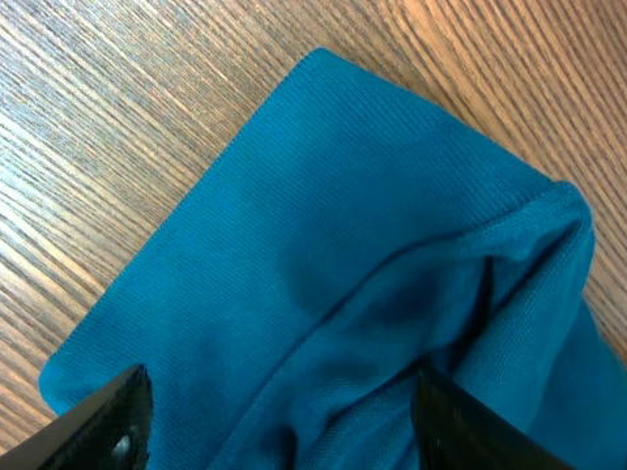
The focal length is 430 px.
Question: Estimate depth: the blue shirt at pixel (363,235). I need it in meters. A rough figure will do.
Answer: 0.14 m, roughly.

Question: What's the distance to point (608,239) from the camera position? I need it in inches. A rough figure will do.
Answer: Maybe 6 in.

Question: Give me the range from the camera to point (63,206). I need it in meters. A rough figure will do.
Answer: Somewhere near 0.13 m.

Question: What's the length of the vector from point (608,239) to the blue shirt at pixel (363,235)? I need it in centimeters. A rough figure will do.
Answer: 9 cm

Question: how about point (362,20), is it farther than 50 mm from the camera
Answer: yes

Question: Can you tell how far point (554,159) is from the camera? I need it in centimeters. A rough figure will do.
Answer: That's 15 cm.

